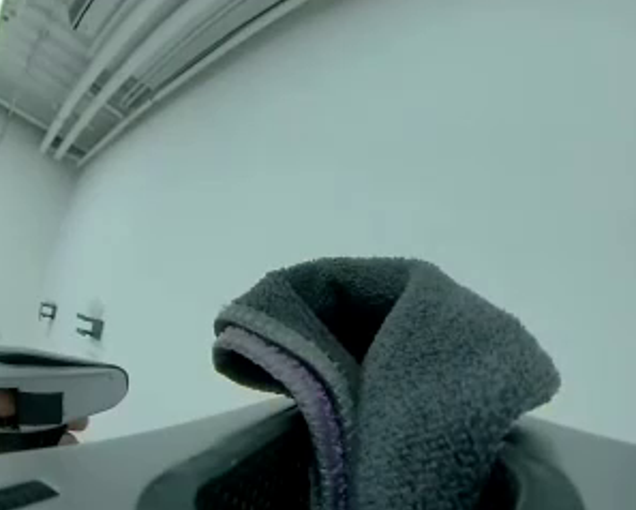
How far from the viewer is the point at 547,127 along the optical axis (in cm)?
49.9

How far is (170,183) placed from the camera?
54.73 inches

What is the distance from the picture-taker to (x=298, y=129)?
0.954 meters

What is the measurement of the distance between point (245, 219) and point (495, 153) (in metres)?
0.704

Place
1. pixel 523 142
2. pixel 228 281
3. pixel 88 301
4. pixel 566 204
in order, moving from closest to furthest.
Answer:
pixel 566 204 < pixel 523 142 < pixel 228 281 < pixel 88 301

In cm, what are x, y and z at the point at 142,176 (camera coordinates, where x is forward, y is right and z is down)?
(164.9, -95.5, -40.6)

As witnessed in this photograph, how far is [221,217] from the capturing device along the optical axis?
3.439ft

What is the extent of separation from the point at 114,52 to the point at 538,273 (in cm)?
225.7

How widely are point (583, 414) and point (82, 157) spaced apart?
400.9 cm

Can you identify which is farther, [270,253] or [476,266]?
[270,253]

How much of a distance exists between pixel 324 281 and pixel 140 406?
1.220 meters

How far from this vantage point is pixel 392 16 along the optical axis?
88.0 cm

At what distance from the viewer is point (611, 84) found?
42.8cm

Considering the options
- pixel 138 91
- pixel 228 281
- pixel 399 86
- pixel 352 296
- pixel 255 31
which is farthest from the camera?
pixel 138 91

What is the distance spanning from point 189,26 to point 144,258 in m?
1.201

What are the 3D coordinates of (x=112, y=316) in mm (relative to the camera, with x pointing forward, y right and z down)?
(1354, -920, 276)

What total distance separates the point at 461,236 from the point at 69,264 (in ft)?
8.527

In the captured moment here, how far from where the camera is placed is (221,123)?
128.3cm

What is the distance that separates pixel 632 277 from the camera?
1.149 ft

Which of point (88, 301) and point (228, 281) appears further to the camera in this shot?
point (88, 301)

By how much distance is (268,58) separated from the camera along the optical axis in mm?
1250

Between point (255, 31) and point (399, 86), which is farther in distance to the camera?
point (255, 31)

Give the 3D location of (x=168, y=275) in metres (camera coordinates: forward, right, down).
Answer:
(1.146, -0.542, 0.076)
